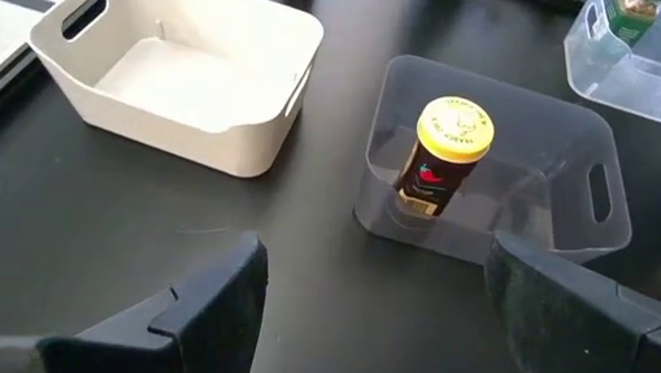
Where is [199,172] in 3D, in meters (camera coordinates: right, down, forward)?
(-0.112, -0.012, 0.362)

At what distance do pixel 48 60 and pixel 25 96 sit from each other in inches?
4.01

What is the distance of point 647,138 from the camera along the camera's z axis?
480 mm

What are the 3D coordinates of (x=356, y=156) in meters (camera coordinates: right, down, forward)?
(0.025, -0.029, 0.402)

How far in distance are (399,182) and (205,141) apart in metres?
0.154

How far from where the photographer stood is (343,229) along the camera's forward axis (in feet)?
1.163

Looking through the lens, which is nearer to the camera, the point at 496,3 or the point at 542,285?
the point at 542,285

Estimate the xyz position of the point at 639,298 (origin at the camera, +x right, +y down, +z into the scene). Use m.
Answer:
(0.051, 0.018, 0.068)

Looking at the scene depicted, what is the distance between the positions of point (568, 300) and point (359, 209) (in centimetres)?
27.4

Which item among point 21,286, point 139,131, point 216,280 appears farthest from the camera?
point 139,131

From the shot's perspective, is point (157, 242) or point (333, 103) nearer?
point (157, 242)

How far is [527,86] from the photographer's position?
19.66 inches

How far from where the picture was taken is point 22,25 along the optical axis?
1.447 metres

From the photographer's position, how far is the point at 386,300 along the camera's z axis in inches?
12.79

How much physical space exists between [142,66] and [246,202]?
0.181m

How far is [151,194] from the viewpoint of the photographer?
1.127 ft

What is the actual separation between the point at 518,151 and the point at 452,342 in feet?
0.656

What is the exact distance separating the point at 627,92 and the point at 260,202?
0.442m

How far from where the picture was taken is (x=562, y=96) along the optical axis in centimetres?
50.0

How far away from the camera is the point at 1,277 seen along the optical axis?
0.953ft

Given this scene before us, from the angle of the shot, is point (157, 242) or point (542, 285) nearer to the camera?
point (542, 285)

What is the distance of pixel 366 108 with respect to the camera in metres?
0.439

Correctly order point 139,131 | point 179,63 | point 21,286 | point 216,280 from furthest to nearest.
point 179,63 → point 139,131 → point 21,286 → point 216,280
